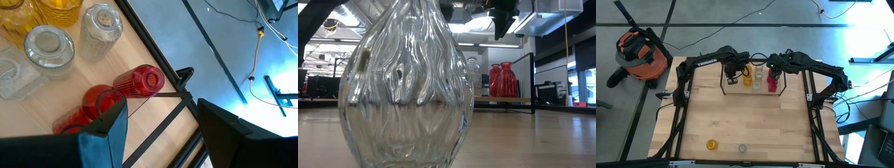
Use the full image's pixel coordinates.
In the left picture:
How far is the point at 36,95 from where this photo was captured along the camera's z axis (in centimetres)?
26.6

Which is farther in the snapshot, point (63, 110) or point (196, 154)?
point (196, 154)

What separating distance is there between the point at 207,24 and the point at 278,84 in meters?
1.755

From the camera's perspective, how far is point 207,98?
5.500ft

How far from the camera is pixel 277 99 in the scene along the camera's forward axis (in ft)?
7.868

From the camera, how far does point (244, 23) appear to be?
215.1 centimetres

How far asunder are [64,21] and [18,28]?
8.1 centimetres

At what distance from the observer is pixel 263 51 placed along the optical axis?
7.675 ft

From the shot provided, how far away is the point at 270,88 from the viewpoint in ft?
7.685

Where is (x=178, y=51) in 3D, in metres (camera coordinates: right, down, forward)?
(0.305, -0.332, 1.545)

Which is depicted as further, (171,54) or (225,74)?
(225,74)

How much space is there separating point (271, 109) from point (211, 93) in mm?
1368

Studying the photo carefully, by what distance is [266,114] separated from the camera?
2.230 m

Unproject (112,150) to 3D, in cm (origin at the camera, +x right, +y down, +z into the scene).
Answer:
(-1.6, 3.0, 6.7)

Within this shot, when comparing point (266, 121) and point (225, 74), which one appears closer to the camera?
point (225, 74)

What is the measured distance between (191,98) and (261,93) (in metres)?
2.562

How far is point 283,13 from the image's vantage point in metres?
2.735
